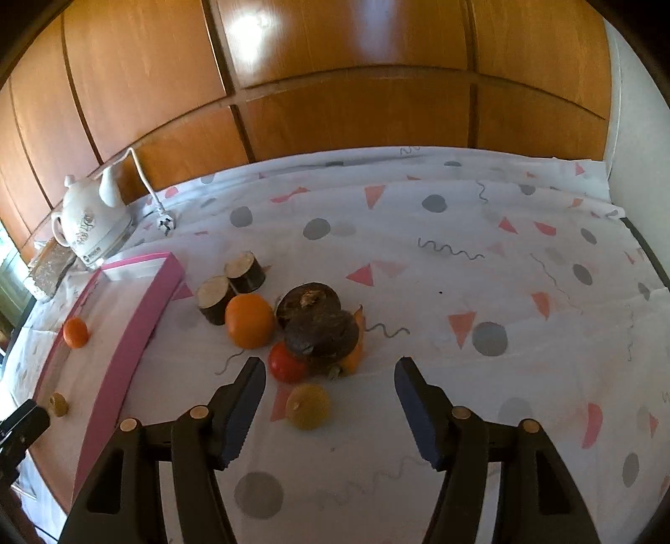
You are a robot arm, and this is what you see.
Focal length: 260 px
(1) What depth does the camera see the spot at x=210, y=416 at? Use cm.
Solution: 7.0 centimeters
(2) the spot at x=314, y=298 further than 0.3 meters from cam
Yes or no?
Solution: no
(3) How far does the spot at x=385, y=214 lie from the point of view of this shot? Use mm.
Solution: 270 millimeters
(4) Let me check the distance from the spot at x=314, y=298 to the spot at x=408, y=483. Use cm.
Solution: 13.5 centimeters
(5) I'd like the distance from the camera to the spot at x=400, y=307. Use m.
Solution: 0.192 meters
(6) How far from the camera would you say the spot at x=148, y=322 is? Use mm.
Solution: 200 millimeters
